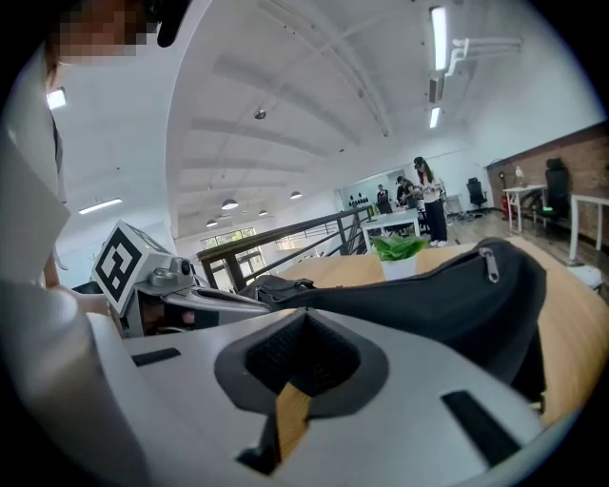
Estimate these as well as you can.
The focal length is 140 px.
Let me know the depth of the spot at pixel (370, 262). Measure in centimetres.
About 61 centimeters.

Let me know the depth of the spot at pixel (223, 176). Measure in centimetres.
About 459 centimeters.

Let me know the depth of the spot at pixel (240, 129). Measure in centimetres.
About 289 centimeters.

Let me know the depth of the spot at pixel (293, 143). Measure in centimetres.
About 426 centimeters.

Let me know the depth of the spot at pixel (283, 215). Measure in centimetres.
About 739 centimeters.

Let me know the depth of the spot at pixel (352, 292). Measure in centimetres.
About 15 centimeters.

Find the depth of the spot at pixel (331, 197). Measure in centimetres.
About 636 centimeters.

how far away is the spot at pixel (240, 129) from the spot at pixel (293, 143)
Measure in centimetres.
About 190 centimeters.

